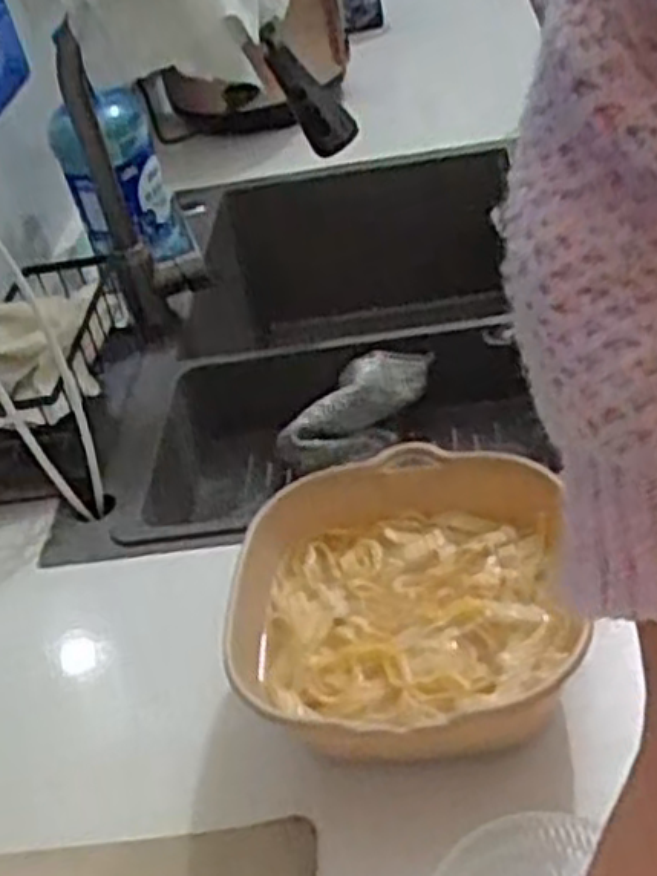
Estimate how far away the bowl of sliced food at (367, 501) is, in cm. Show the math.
Edges: (222, 631), (592, 629)
True span ≈ 22.7 cm
Span in pixels = sqrt((592 - 222)^2 + (631 - 629)^2) = 370 px
Focal length ≈ 1050 px
Distance = focal length * true span / span in pixels = 1050 * 22.7 / 370 = 64.4 cm
